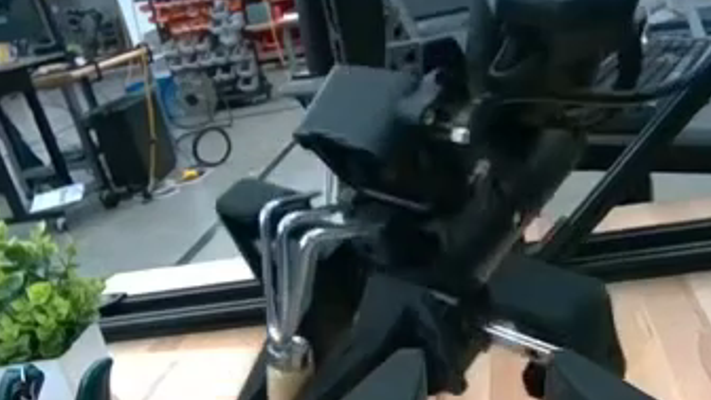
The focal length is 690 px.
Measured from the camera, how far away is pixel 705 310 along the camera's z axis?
0.534 metres

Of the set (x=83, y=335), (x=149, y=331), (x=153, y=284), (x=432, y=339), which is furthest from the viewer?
(x=153, y=284)

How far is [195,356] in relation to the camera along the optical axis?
2.148 ft

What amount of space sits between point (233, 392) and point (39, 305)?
6.49 inches

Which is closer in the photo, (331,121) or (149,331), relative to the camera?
(331,121)

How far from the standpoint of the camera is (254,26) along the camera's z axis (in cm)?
533.5

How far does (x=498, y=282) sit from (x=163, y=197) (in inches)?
163.23

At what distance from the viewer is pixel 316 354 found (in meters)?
0.253

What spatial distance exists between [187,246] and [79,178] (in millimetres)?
1454

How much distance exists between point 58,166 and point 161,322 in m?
3.946

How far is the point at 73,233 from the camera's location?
3.950m

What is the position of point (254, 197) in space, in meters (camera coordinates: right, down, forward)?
(-0.045, 0.000, 0.323)

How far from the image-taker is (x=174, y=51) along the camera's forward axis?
5.249 metres

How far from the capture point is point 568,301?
23.0 cm

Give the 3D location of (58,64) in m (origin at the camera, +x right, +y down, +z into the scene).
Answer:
(-1.666, -0.753, 4.127)

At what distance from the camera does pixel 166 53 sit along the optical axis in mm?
5241

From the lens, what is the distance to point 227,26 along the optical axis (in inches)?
207.97

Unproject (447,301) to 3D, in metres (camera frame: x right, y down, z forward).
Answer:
(0.033, 0.037, 0.243)

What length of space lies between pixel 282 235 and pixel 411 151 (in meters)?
0.061

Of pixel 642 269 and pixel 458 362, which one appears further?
pixel 642 269

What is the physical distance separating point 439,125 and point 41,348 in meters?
0.445

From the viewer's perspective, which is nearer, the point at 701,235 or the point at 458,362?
the point at 458,362

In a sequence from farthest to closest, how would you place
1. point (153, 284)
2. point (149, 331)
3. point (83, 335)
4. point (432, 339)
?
point (153, 284) → point (149, 331) → point (83, 335) → point (432, 339)
